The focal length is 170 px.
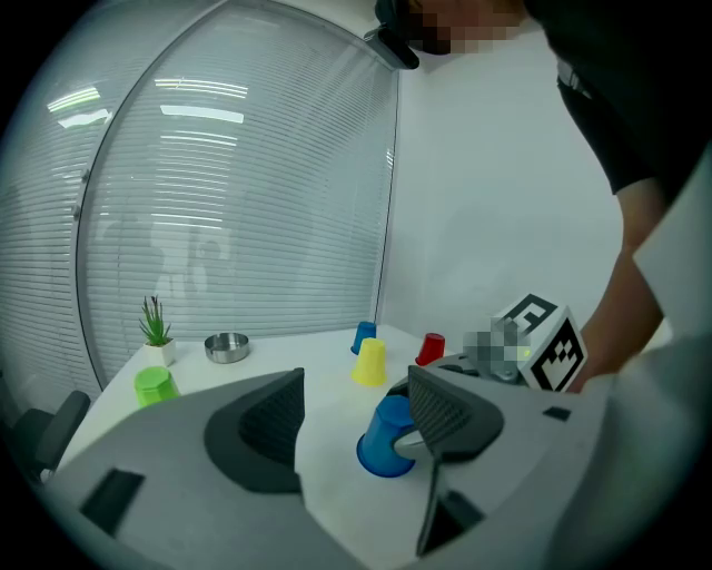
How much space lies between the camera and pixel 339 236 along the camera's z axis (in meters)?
0.595

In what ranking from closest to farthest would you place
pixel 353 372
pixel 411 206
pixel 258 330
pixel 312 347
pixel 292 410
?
pixel 292 410 → pixel 353 372 → pixel 312 347 → pixel 258 330 → pixel 411 206

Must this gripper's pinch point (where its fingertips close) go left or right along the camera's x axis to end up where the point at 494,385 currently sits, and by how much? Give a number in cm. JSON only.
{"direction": "right", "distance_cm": 4.9}

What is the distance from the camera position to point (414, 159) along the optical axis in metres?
0.733

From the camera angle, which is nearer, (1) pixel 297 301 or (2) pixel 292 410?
(2) pixel 292 410

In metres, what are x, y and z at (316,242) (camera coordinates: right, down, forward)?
(-0.133, -0.142, 0.546)

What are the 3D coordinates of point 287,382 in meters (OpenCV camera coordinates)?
(-0.034, 0.049, 0.074)

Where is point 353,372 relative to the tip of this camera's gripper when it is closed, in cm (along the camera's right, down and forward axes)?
(-1.4, 12.7, 20.9)

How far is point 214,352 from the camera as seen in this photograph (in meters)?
0.264

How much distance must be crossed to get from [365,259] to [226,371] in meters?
0.578

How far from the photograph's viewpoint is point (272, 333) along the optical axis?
1.620 ft

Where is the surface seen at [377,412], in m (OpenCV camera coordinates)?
(0.021, 0.124, 0.139)

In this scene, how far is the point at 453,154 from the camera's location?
0.659 meters

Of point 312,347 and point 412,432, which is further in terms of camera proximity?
point 312,347

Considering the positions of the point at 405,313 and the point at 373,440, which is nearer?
the point at 373,440

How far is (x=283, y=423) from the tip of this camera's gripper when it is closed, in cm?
6.5

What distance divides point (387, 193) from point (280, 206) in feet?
1.522

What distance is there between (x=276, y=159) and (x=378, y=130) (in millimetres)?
518

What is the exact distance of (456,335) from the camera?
24.68 inches

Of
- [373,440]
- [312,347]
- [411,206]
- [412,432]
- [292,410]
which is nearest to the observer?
[292,410]

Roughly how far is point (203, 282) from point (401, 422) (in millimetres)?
529

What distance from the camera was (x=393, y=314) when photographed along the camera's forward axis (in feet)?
2.436

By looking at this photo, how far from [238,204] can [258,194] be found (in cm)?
6.5

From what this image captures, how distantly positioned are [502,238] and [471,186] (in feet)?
0.901

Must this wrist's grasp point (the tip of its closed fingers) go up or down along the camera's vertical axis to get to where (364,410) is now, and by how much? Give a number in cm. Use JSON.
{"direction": "down", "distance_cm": 14.5}

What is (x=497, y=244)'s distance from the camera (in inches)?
21.90

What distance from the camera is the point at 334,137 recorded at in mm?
510
